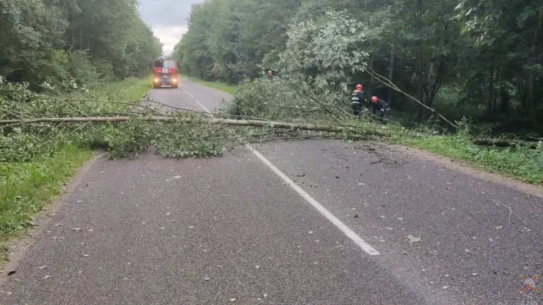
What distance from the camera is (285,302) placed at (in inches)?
135

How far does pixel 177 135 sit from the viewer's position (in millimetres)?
9844

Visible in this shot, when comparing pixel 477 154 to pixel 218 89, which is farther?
pixel 218 89

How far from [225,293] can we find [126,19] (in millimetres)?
32082

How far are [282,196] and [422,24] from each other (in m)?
15.3

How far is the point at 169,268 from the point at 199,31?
70224 millimetres

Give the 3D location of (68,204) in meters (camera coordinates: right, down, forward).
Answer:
(-2.92, 0.75, 6.06)

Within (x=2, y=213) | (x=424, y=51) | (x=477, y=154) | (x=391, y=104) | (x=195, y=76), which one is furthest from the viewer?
(x=195, y=76)

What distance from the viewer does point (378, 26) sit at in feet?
62.2

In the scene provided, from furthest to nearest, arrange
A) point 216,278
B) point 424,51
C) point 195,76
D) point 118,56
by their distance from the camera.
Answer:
1. point 195,76
2. point 118,56
3. point 424,51
4. point 216,278

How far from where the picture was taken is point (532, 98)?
15.7m

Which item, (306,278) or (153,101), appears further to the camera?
(153,101)

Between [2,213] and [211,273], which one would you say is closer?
[211,273]

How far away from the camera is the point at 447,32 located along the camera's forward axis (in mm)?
18062

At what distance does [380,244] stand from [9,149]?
24.4ft

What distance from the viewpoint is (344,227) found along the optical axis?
199 inches

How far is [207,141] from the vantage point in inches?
391

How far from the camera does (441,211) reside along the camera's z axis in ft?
18.6

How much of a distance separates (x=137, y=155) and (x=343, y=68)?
11245 millimetres

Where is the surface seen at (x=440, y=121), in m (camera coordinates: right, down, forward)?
(8.01, -1.46, 19.92)

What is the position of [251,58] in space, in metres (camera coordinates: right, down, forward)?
(-1.84, -8.66, 38.78)

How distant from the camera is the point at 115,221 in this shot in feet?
17.5

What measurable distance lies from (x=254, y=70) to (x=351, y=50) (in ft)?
66.0
